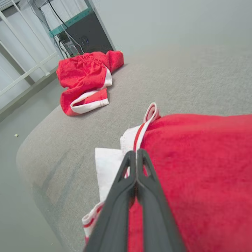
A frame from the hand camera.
point (163, 93) or point (11, 85) nearer to camera
That would be point (163, 93).
Depth to point (118, 93), please. Report lengths in cm.
Close to 36.5 centimeters.
Which has the larger distance to the camera, point (207, 54) or point (186, 19)?
It's point (186, 19).
Determine the distance from point (118, 93) to point (163, 93). Report lengths in cm.
About 11.1 centimeters.
Depth reading at point (108, 79) in cm?
Roughly 40.3 centimeters.
